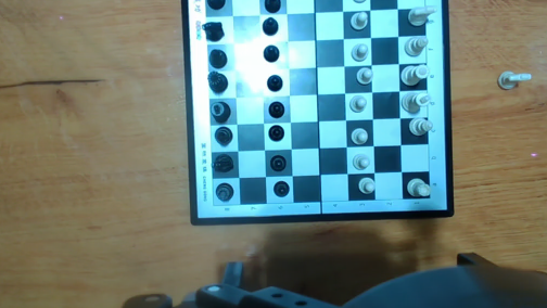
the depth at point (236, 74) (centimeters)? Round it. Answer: Approximately 41 cm.
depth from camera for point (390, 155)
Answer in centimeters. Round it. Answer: Approximately 41 cm.
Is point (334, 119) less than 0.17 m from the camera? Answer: No.
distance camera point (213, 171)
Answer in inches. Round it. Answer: Approximately 16 in.
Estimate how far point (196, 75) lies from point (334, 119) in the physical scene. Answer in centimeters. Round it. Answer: Approximately 12 cm.
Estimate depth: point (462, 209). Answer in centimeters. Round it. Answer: Approximately 43 cm.
